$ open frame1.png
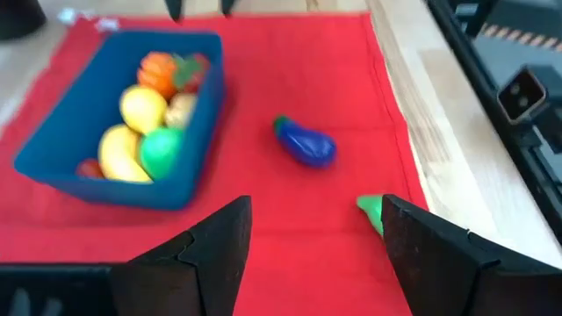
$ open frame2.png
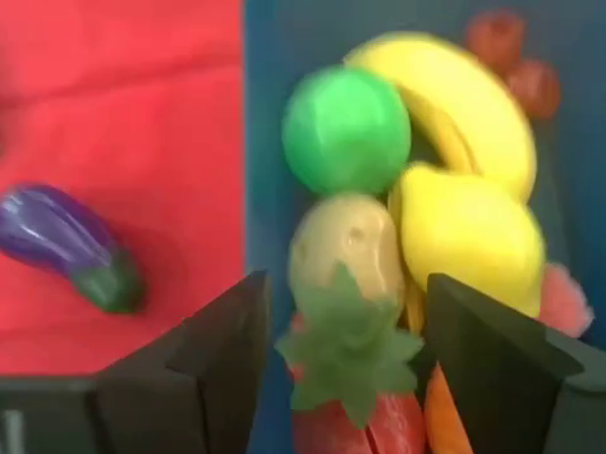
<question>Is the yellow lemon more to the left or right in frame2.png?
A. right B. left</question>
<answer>A.</answer>
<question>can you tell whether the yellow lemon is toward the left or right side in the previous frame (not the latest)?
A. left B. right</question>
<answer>A.</answer>
